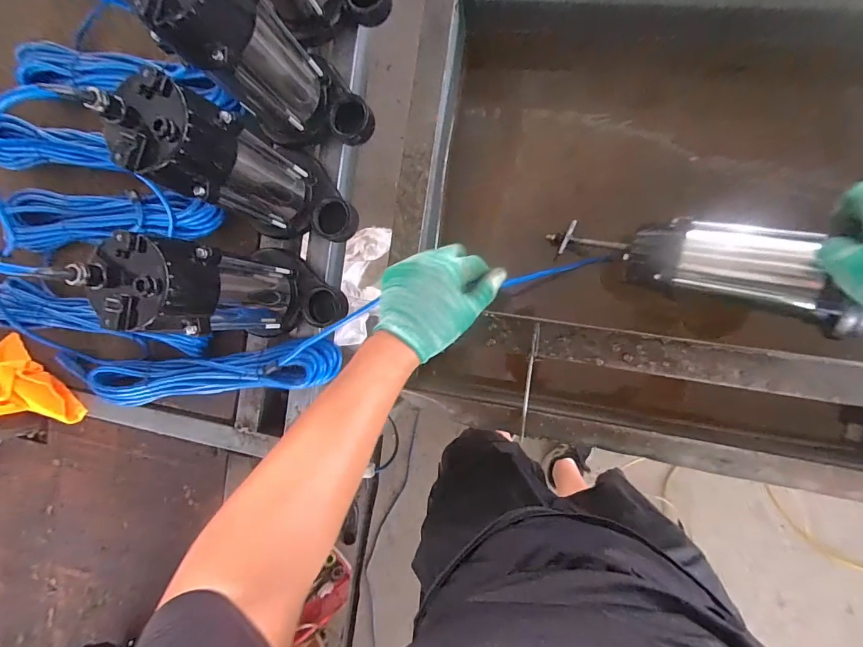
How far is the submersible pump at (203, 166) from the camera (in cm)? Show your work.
Endpoints: (87, 89), (350, 237)
True size ≈ 33.6 cm
Apparent size = √((350 − 87)² + (237 − 89)²) = 302 px
Focal length ≈ 400 px
Distance = focal length × true size / apparent size = 400 × 33.6 / 302 = 44.5 cm
